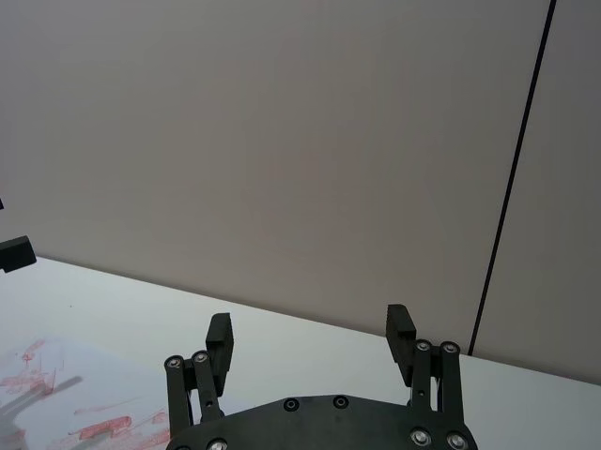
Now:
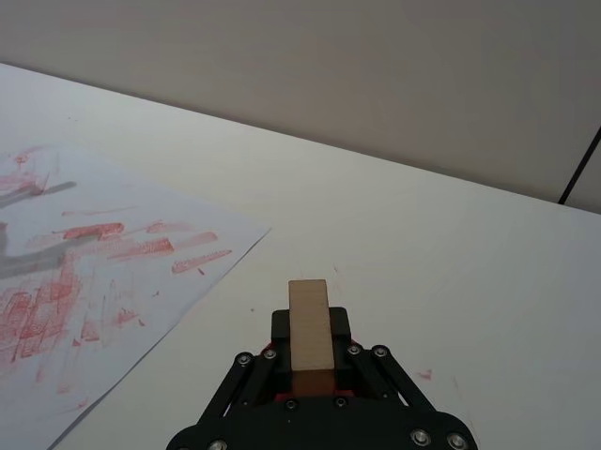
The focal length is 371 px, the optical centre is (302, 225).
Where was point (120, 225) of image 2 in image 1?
[128, 418]
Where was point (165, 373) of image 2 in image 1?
out of view
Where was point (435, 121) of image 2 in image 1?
[370, 297]
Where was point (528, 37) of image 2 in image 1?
[422, 246]
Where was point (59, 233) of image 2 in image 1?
[75, 434]
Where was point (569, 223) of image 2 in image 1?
[475, 374]
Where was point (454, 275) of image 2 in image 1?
hidden
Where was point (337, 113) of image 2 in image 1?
[295, 292]
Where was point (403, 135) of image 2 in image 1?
[347, 307]
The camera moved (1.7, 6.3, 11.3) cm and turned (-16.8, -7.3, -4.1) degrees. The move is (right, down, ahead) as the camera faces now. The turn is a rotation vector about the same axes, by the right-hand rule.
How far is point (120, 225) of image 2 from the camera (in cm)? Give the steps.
In image 1: (128, 418)
Lens distortion: small
With the camera's turn undone = (128, 418) rotated by (16.8, 7.3, 4.1) degrees = (188, 280)
Disparity in x = 188 - 120 = 68 px
Pixels from centre = 188 - 302 = -114 px
Depth = (focal length * move right - pixels from centre * move ahead) / disparity = (371 * 1.7 - (-114) * 11.3) / 68 = (630.7 - (-1288.2)) / 68 = 1918.9 / 68 = 28.2 cm
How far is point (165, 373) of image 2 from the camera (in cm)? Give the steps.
In image 1: out of view, so can't triangulate
Depth by eye ~ 19.3 cm
